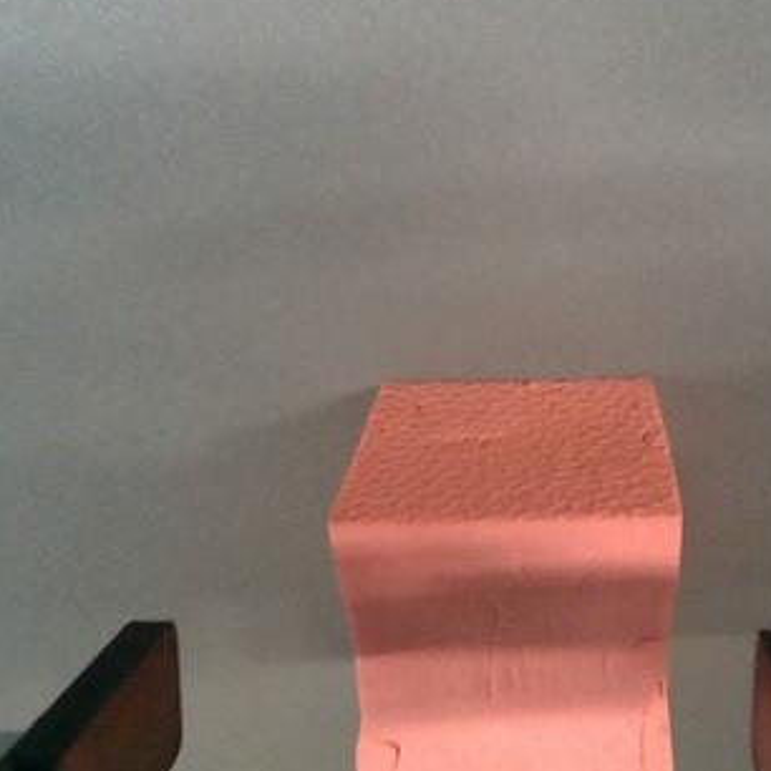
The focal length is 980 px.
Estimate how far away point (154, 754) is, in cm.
14.2
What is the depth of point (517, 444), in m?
0.18
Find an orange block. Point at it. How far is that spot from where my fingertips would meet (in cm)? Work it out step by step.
Where the fingertips would meet: at (468, 684), depth ~ 16.4 cm
Orange block: at (507, 520), depth ~ 15.7 cm
Ahead = object depth - fingertip depth = 15.7 - 16.4 = -0.7 cm
Right of the fingertips ~ 0.7 cm
Down from the fingertips ~ -2.9 cm
Straight-line distance = sqrt(ahead**2 + right**2 + down**2) = sqrt((-0.7)**2 + 0.7**2 + (-2.9)**2) = 3.1 cm
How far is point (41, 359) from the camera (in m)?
0.21
